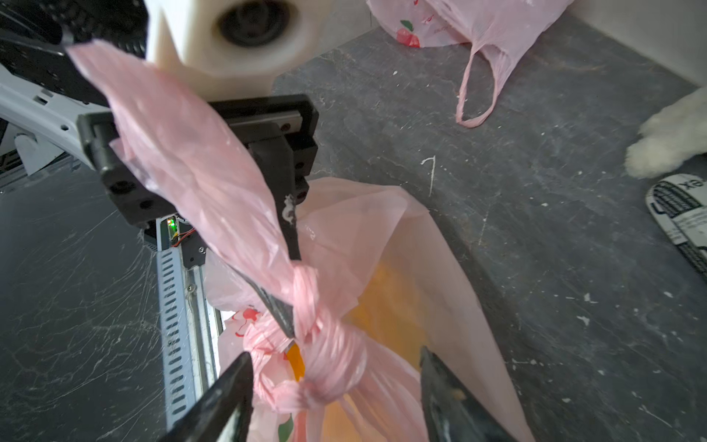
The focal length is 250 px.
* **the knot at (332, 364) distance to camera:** 4 inches.
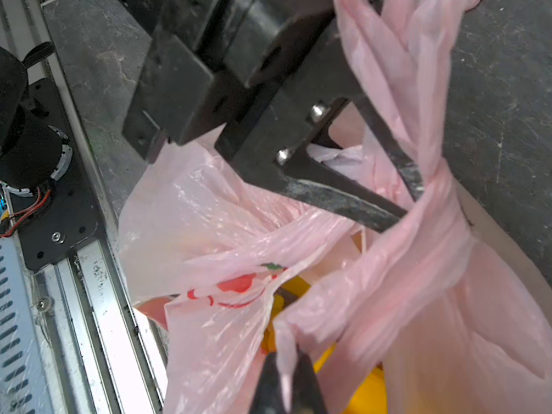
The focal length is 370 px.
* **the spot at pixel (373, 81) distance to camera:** 3 inches.
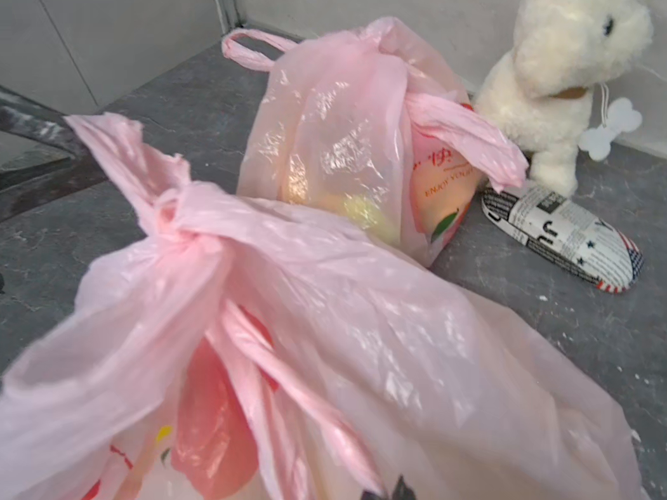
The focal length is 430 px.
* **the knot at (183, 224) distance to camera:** 6 inches.
